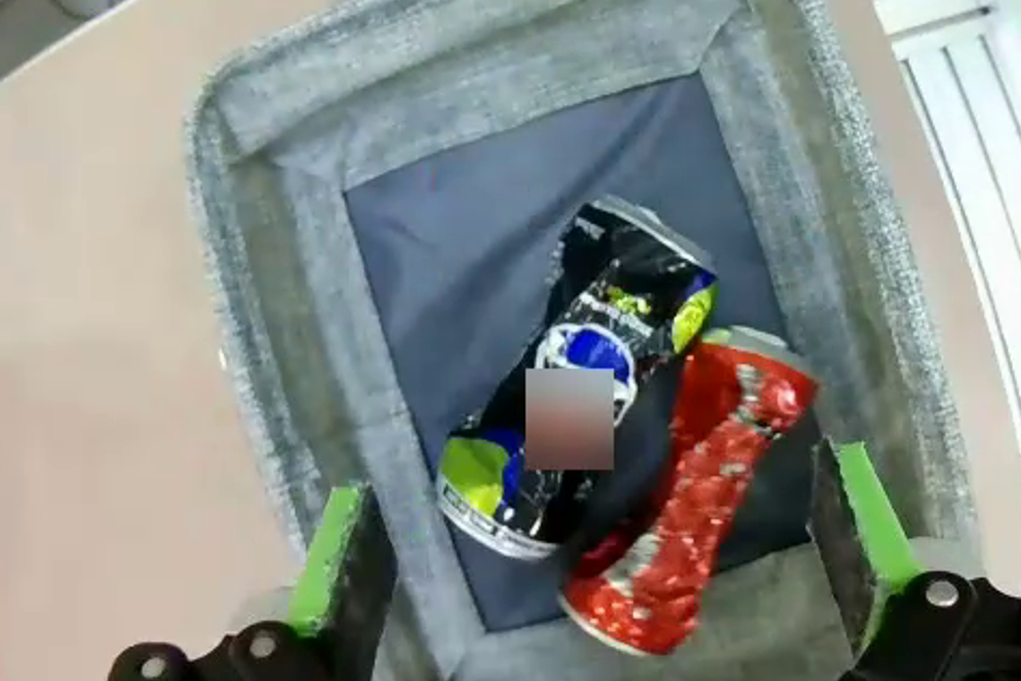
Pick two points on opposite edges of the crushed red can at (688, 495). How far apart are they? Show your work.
Actual size ≈ 12.5 cm
Endpoints: (609, 643), (774, 337)
Apparent size = √((774 − 609)² + (643 − 337)²) = 348 px
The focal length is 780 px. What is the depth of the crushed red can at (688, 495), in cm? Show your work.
Depth = focal length × actual size ÷ apparent size = 780 × 12.5 ÷ 348 = 28.0 cm
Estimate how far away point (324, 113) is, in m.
0.295
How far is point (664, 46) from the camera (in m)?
0.307
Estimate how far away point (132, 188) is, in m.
0.346
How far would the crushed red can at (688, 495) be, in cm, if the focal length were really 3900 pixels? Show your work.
Depth = focal length × actual size ÷ apparent size = 3900 × 12.5 ÷ 348 = 140.1 cm
